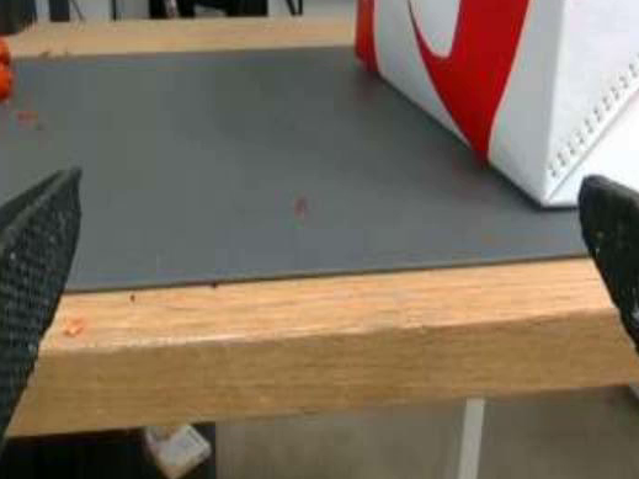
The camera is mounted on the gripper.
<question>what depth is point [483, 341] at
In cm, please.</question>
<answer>18.0</answer>
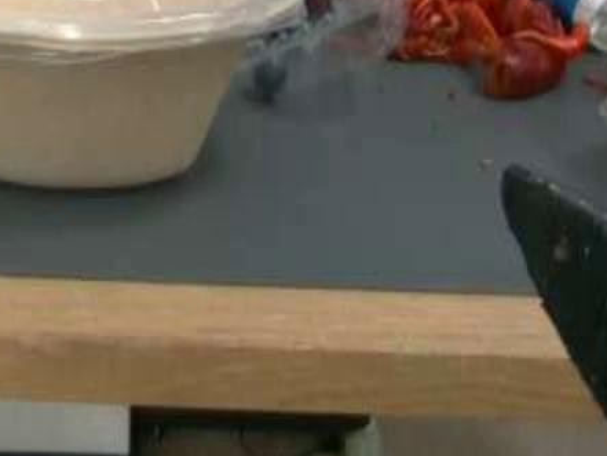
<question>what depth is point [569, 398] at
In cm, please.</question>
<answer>25.1</answer>
